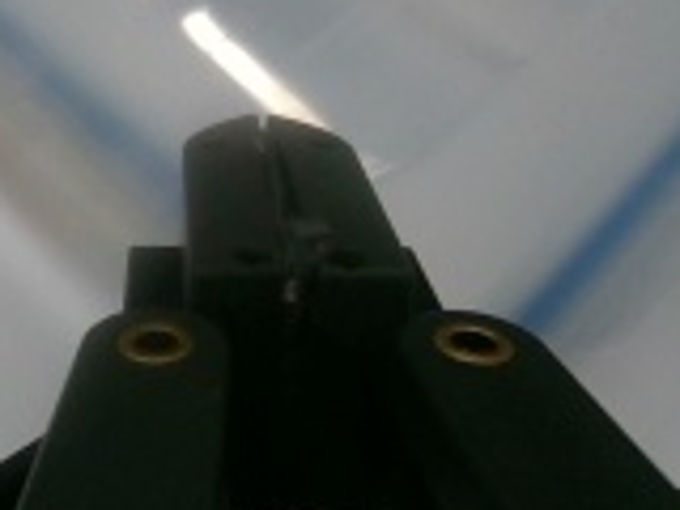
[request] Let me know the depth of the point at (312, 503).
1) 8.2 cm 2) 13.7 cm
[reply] 1)
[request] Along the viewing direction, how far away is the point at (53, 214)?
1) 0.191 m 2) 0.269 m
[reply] 1)
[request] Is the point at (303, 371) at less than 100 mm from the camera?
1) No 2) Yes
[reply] 2)
